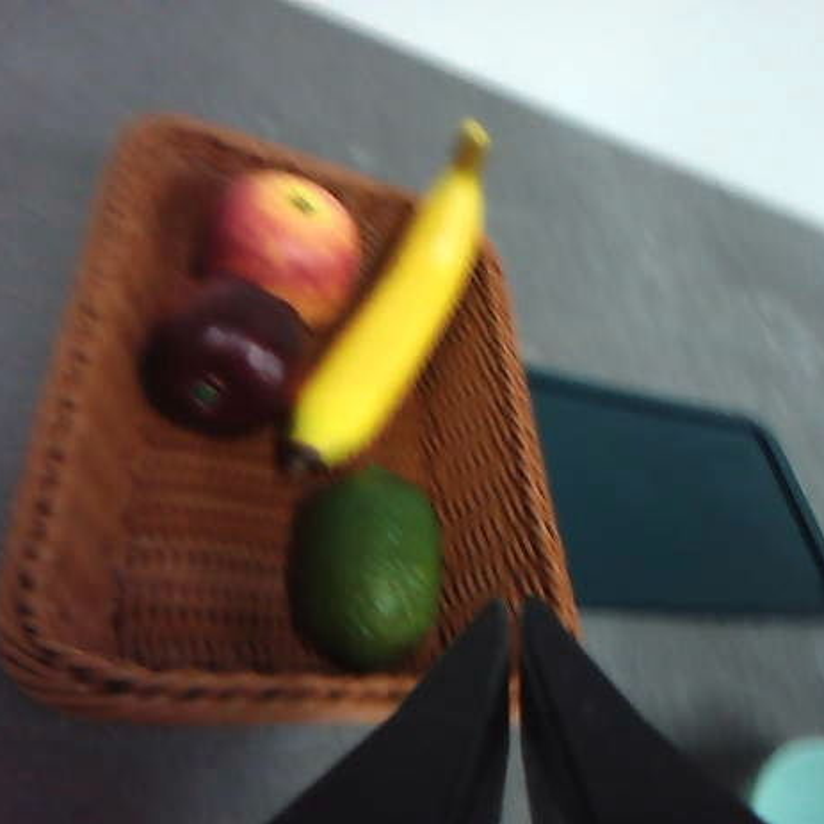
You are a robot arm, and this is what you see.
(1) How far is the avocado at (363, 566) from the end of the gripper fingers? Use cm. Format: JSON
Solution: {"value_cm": 18.3}
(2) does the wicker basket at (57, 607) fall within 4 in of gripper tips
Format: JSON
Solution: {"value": false}
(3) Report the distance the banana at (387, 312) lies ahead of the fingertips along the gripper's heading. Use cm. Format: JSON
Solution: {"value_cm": 27.7}
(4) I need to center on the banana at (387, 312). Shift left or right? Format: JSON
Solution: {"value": "left"}
